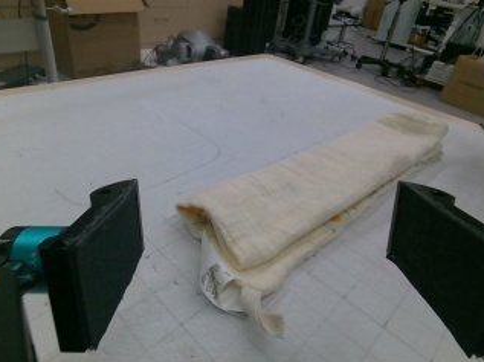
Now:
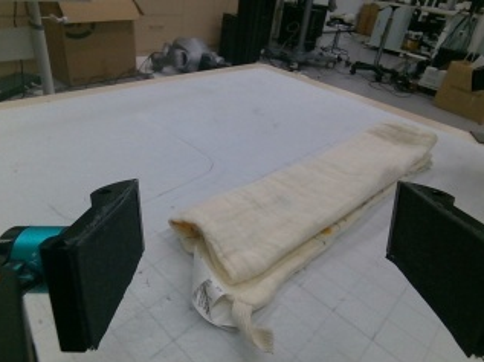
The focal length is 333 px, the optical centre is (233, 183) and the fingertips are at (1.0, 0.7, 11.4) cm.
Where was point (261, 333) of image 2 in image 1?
[271, 319]
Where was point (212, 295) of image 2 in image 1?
[221, 280]
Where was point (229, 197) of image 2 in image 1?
[237, 183]
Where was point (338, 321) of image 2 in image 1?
[349, 308]
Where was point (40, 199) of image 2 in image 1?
[46, 183]
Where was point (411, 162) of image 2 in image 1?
[422, 152]
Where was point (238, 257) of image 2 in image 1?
[246, 242]
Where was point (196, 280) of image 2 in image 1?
[203, 265]
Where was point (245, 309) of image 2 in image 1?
[254, 294]
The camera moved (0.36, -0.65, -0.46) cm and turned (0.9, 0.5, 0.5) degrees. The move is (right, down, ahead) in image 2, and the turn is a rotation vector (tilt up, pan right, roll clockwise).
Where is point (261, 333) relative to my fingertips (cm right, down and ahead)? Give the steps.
Same point in image 1: (271, 319)
Lens distortion: small
Without the rotation = (271, 319) rotated by (-0.9, -0.5, -0.5) degrees = (270, 325)
Parallax in x = 270 - 261 = 9 px, too small to triangulate
Depth by eye ≈ 16.3 cm
Right of the camera = (x - centre x) · depth / focal length = (261 - 233) · 16.3 / 333 = 1.4 cm
Down from the camera = (y - centre y) · depth / focal length = (333 - 183) · 16.3 / 333 = 7.3 cm
From the fingertips = (right, down, depth) - fingertips = (1.4, 7.3, 16.3) - (1.0, 0.7, 11.4) = (0.4, 6.6, 4.9) cm
If I closed now, would that point be between the fingertips? no
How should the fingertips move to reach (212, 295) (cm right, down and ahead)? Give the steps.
Same point in image 1: (221, 280)
Lens distortion: small
Without the rotation = (221, 280) rotated by (-0.9, -0.5, -0.5) degrees = (219, 286)
Parallax in y = 286 - 295 = -9 px, too small to triangulate
Depth by eye ≈ 18.0 cm
Right of the camera = (x - centre x) · depth / focal length = (212 - 233) · 18.0 / 333 = -1.1 cm
Down from the camera = (y - centre y) · depth / focal length = (295 - 183) · 18.0 / 333 = 6.1 cm
From the fingertips = (right, down, depth) - fingertips = (-1.1, 6.1, 18.0) - (1.0, 0.7, 11.4) = (-2.1, 5.4, 6.6) cm
If I closed now, would that point be between the fingertips? no
